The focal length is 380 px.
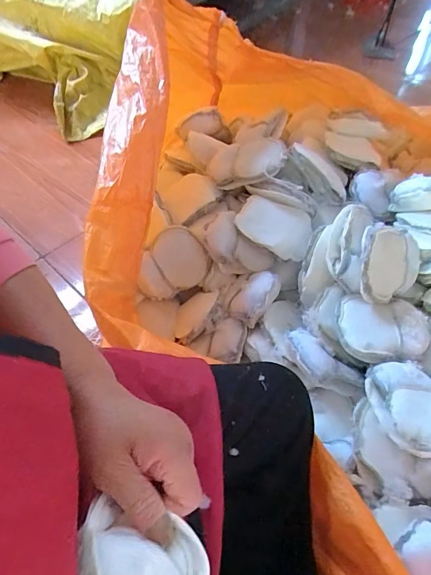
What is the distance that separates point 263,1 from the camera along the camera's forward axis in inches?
77.51

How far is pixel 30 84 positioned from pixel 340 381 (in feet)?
5.50

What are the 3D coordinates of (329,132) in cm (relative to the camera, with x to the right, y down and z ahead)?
(32.1, -43.6, 107.4)

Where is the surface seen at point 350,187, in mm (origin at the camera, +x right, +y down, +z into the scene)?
(329, -243, 928)

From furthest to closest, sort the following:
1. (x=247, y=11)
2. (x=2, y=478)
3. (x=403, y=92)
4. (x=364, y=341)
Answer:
(x=247, y=11) > (x=403, y=92) > (x=364, y=341) > (x=2, y=478)

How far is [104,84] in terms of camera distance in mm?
1483

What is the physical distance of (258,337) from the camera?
790 mm

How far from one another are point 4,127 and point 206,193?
108.7cm

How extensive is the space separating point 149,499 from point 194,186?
818 mm

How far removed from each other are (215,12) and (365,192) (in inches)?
19.91

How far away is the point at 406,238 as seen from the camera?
0.70 meters

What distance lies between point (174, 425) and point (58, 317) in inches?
5.51

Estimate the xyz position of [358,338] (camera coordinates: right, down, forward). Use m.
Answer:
(0.266, 0.094, 0.710)

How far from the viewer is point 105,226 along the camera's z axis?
0.65 meters

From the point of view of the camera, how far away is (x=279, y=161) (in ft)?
2.72

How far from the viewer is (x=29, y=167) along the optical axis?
134.3cm

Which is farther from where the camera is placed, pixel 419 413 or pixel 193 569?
pixel 419 413

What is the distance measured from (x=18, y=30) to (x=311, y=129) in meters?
1.09

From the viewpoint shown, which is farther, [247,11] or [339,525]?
[247,11]

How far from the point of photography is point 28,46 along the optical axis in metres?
1.33

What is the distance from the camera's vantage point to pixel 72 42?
142.3cm

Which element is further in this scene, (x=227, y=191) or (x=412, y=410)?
(x=227, y=191)

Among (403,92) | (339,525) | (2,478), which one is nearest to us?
(2,478)
